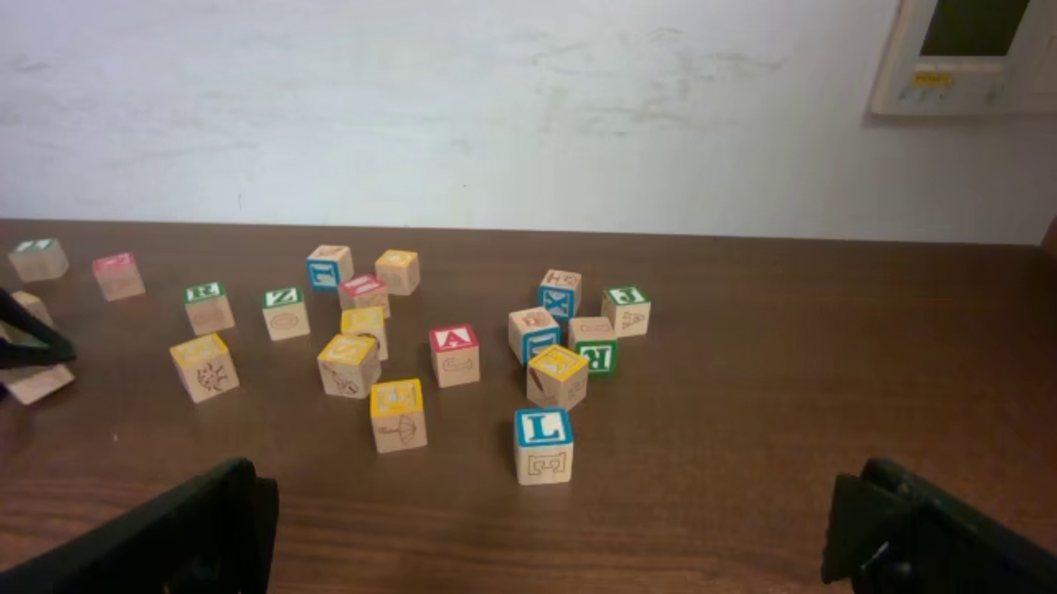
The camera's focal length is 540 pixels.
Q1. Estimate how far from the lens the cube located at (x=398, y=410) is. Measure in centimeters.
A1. approximately 31.5 centimeters

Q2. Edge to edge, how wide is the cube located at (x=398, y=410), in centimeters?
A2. approximately 2.9 centimeters

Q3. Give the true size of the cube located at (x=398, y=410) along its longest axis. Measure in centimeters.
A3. approximately 4.2 centimeters

